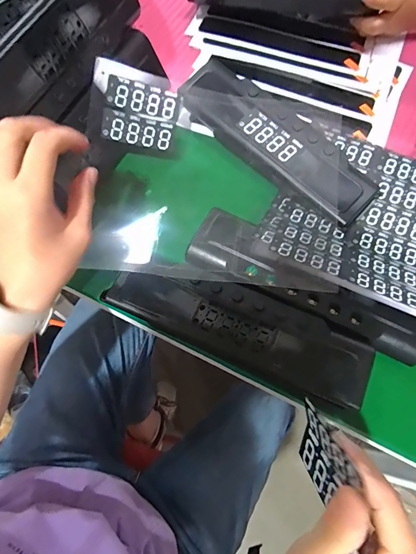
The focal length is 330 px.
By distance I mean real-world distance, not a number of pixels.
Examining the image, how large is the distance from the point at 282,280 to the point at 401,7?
0.39m

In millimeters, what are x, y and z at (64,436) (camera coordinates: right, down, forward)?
(-206, 231, 460)

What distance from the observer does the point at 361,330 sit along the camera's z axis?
0.31 meters

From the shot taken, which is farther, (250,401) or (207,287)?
(250,401)

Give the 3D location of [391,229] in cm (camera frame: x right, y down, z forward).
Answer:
(20.6, -5.1, 37.7)

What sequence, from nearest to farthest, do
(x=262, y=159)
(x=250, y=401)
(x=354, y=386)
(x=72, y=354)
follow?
(x=354, y=386)
(x=262, y=159)
(x=72, y=354)
(x=250, y=401)

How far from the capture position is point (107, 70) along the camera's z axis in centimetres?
37.3

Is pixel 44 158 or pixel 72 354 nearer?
pixel 44 158

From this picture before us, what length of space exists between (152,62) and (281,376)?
1.248 feet

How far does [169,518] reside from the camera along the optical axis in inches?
16.90

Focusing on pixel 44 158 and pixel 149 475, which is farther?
pixel 149 475

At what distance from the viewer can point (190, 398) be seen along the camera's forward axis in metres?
1.04

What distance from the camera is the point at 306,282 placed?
1.024 ft

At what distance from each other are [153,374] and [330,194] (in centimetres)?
89.6

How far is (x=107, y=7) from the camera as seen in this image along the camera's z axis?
0.37 meters

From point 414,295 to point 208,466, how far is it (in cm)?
37.7

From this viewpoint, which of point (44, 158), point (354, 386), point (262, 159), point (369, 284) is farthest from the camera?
point (262, 159)

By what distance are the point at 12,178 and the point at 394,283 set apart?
0.34m

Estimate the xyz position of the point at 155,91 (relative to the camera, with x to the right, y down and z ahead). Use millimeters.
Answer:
(-56, -197, 383)

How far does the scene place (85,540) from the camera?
27.3 centimetres

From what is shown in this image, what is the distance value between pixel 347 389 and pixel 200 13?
53.5 centimetres

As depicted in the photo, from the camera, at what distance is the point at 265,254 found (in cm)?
32.8

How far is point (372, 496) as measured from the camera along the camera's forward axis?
0.514 feet
